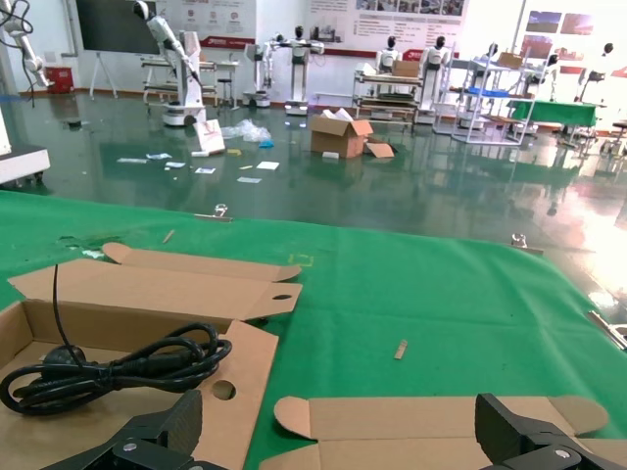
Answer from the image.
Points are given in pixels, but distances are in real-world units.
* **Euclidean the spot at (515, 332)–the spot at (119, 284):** 1.6 feet.
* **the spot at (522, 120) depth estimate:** 14.8 feet.
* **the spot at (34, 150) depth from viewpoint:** 8.9 feet.
